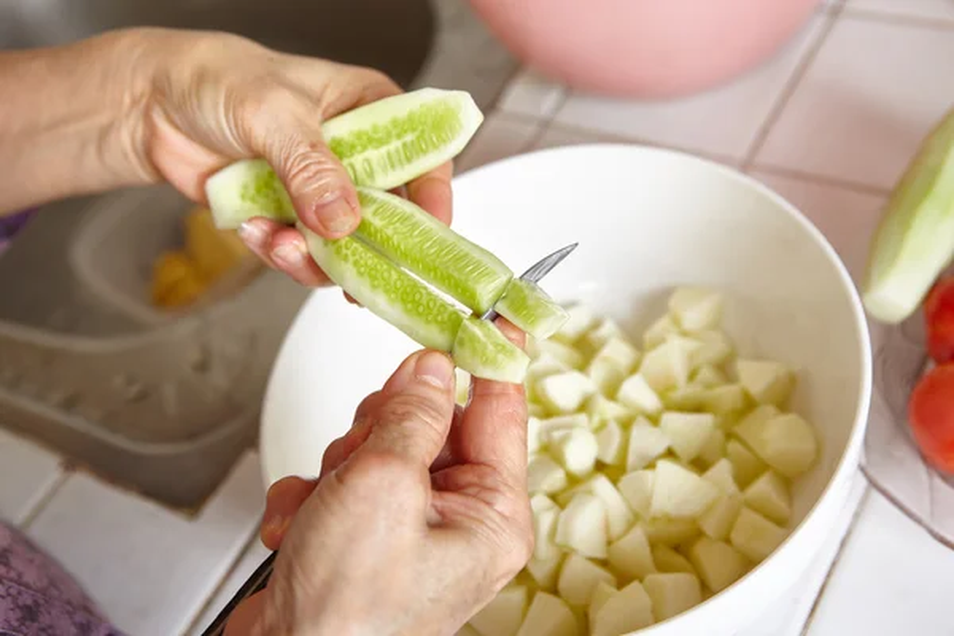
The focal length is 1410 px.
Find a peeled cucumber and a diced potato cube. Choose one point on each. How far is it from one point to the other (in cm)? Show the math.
Peeled cucumber: pixel (361, 153), depth ~ 60.7 cm
Diced potato cube: pixel (781, 442), depth ~ 59.7 cm
Gap across the image ~ 21.8 cm
Depth gap = 60.7 - 59.7 = 1.0 cm
Total distance = sqrt(gap across the image**2 + depth gap**2) = sqrt(21.8**2 + 1.0**2) = 21.8 cm
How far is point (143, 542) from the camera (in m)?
0.654
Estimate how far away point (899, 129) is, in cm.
72.3
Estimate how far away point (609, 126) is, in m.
0.777
